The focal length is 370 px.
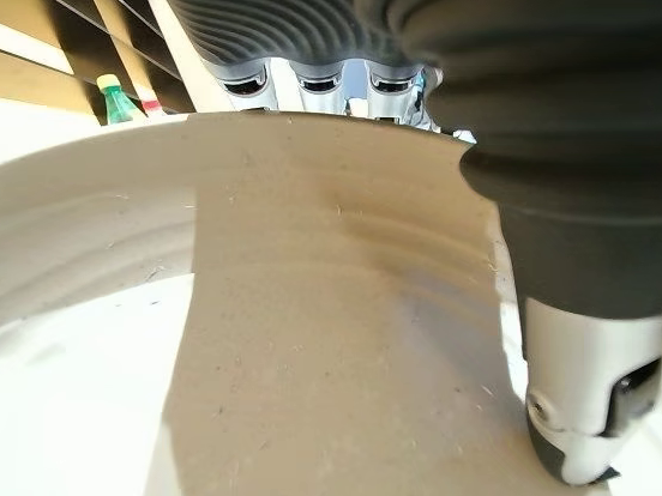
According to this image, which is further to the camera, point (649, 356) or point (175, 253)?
point (175, 253)

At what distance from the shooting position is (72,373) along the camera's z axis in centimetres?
9.6

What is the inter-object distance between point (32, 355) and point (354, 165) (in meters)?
0.103

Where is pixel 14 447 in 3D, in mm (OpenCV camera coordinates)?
(-70, 45, 84)

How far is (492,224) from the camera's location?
116mm

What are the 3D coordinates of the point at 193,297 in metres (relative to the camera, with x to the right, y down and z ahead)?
(-0.040, 0.015, 0.111)

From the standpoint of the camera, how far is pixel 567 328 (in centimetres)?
6.7

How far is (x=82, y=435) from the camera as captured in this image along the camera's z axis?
0.285 ft

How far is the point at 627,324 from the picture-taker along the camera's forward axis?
0.062 metres

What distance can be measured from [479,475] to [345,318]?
0.051 m

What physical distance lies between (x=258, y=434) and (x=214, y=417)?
0.038ft

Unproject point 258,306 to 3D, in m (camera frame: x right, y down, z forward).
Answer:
(-0.021, 0.017, 0.110)

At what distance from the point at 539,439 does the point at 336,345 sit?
54 mm

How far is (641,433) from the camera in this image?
9.0 cm

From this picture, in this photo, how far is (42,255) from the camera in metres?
0.107

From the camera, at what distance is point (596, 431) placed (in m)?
0.075

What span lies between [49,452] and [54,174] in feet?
0.234

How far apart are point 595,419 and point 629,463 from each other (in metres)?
0.028

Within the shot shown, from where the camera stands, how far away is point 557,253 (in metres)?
0.062

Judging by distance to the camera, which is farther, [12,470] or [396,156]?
[396,156]

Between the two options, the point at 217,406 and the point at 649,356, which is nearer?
the point at 649,356
